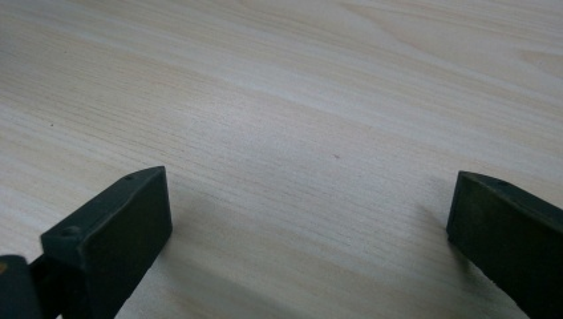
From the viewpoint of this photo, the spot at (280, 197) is 4.2 inches away.
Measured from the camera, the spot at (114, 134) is 4.7 inches away.
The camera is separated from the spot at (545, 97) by 5.0 inches.
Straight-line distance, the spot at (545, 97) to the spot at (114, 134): 7.3 inches.
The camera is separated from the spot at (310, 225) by 4.0 inches.
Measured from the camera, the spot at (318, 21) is 6.0 inches away.
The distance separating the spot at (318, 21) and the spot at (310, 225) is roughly 4.3 inches.
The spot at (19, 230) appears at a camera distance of 3.9 inches.
